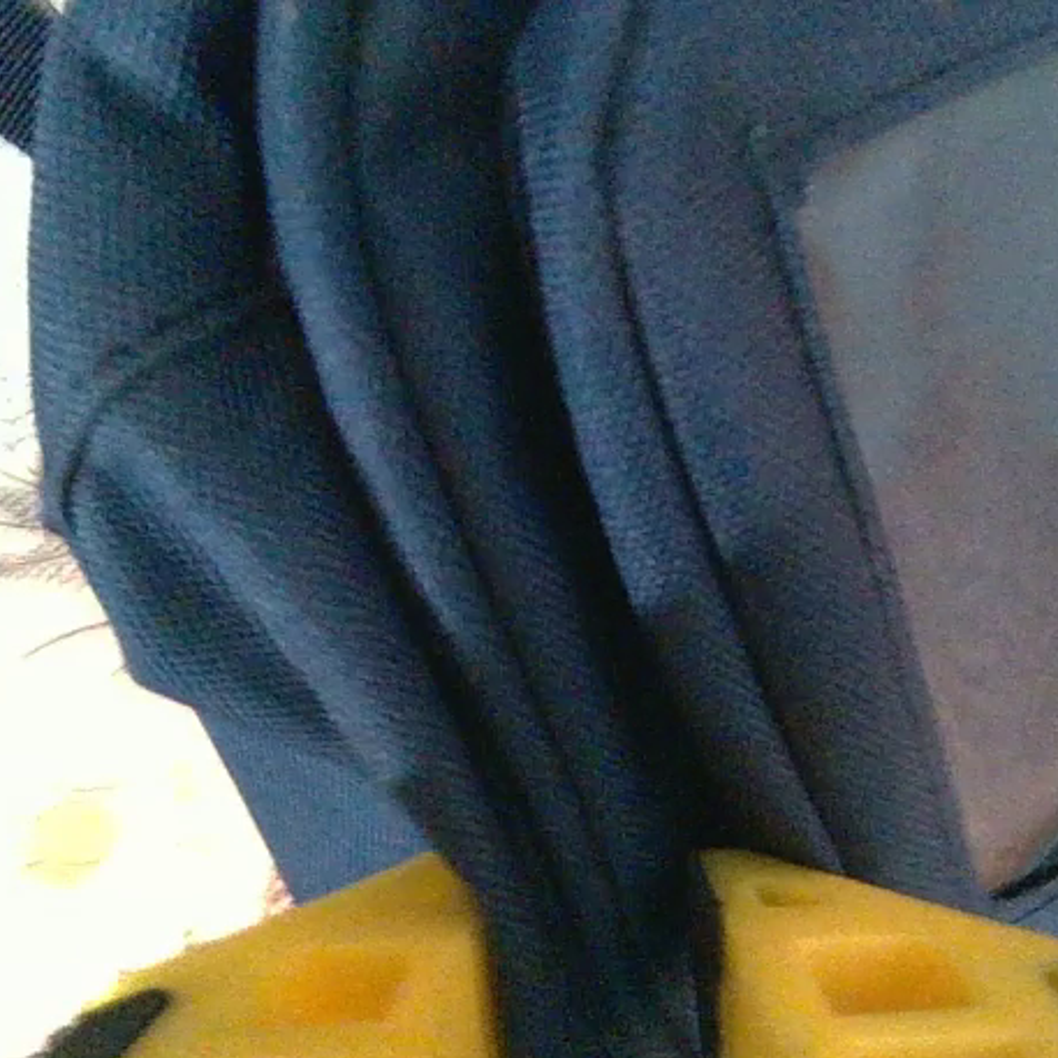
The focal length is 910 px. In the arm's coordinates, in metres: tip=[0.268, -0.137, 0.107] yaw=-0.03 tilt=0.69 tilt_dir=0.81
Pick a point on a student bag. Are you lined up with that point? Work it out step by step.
Student bag: pixel (438, 464)
Where the gripper would land if lowered straight down: (624, 887)
Error right in the image ≈ -0.023 m
Error up in the image ≈ 0.041 m
Image right, in the arm's axes = (cos(yaw), sin(yaw)) = (cos(-0.03), sin(-0.03)) = (1.000, -0.030)
Image up, in the arm's axes = (-sin(yaw), cos(yaw)) = (0.030, 1.000)
Move = error right × image right + error up × image up = -0.023 × (1.000, -0.030) + 0.041 × (0.030, 1.000) = (-0.022, 0.042) m
Target = tip + move = (0.268, -0.137) + (-0.022, 0.042) = (0.246, -0.095) m
Distance to move = √((-0.022)² + 0.042²) = 0.047 m
Lined up (within 0.02 m)? 0.047 ≥ 0.02, so no
